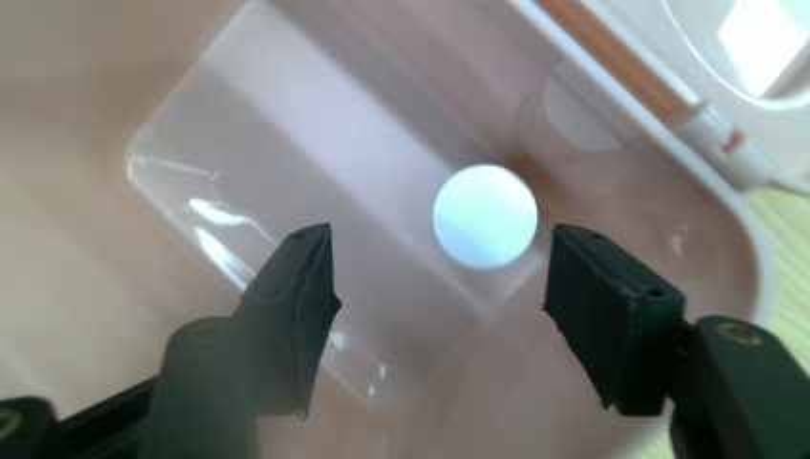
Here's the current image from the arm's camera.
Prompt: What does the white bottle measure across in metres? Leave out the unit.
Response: 0.040

